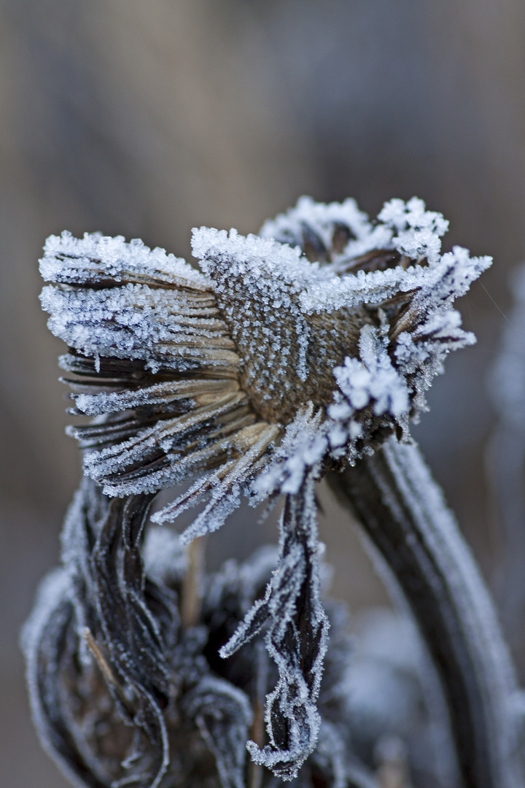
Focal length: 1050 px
Q: For my lab report, what is the width of the frost-covered leaf at x=292, y=640 in inches?
A: 0.3 in
Q: depth of the frost-covered leaf at x=292, y=640
(Unit: inches)
A: 3.9 in
